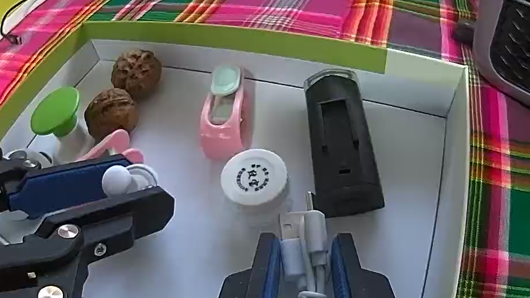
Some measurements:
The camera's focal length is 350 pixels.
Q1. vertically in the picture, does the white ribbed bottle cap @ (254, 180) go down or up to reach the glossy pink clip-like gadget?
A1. Up

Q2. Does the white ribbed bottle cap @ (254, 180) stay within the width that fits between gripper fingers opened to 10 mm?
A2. No

